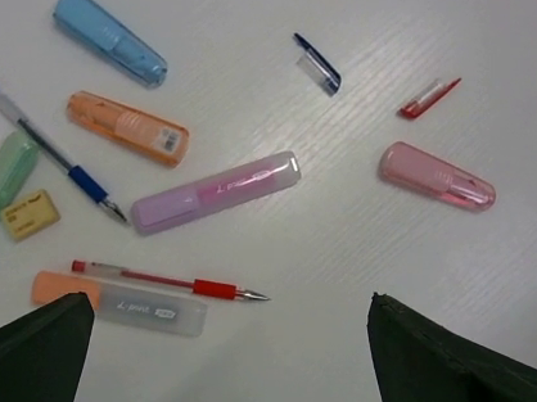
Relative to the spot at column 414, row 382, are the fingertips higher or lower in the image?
higher

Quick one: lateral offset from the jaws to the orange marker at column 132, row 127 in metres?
left by 0.069 metres

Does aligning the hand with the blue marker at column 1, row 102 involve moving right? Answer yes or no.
no

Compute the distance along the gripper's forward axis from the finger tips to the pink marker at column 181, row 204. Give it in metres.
0.155 metres

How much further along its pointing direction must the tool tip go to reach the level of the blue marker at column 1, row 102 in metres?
0.212 metres

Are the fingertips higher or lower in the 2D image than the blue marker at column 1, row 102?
lower

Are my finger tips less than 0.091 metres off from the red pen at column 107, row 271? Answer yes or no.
no

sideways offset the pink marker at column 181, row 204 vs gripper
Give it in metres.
left by 0.036 metres

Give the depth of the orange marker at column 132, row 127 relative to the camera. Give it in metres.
0.338 metres

